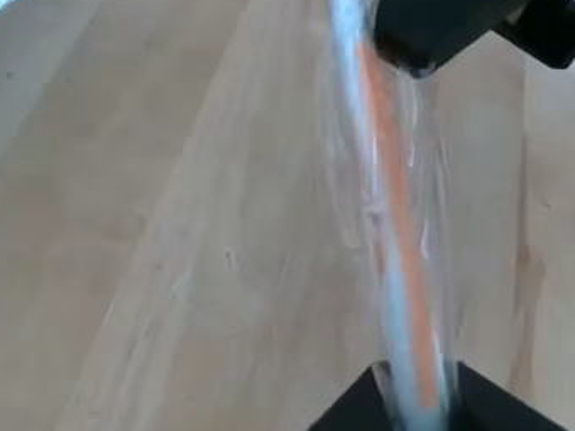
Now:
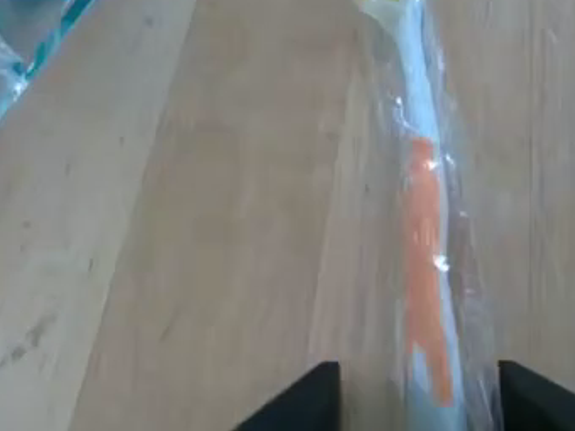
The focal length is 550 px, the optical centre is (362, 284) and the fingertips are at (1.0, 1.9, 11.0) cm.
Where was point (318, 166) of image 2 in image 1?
[123, 241]
